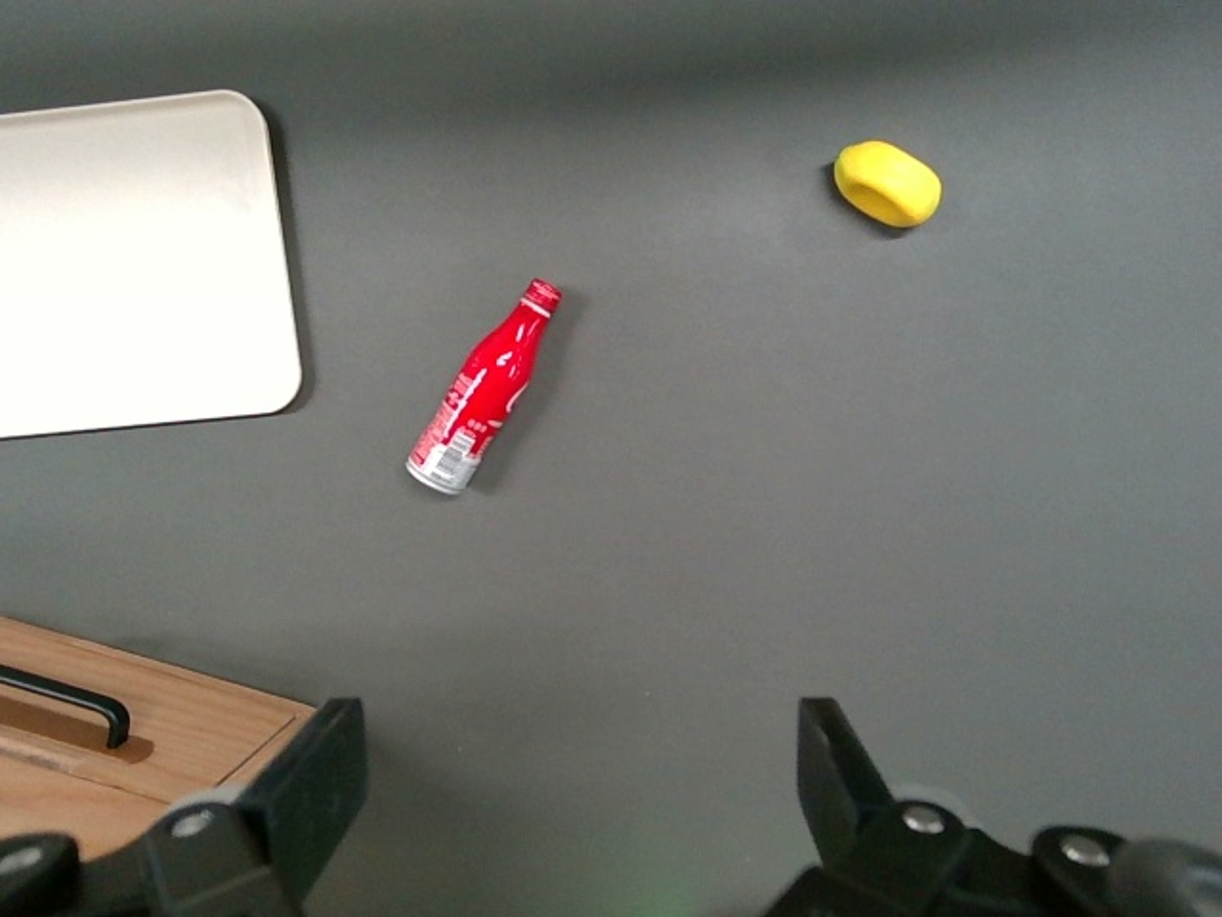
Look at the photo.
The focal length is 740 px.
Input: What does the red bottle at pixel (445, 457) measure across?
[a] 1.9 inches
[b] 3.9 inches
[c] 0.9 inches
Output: a
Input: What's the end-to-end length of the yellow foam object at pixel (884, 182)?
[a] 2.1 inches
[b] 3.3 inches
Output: b
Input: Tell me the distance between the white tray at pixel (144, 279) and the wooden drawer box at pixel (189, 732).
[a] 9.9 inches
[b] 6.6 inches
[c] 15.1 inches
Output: c
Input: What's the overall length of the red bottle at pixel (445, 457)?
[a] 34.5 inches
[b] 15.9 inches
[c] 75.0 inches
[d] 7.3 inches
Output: d
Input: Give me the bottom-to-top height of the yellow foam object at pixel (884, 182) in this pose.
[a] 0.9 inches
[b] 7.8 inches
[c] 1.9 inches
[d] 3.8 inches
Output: c
